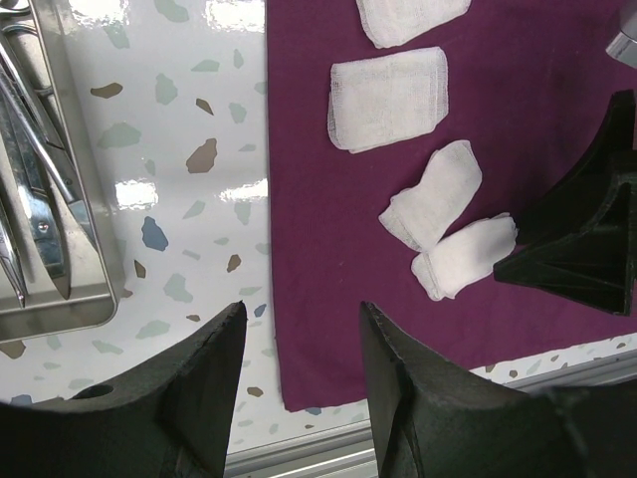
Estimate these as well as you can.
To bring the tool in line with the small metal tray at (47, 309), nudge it left.
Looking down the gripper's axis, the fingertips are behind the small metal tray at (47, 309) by 3.5 cm.
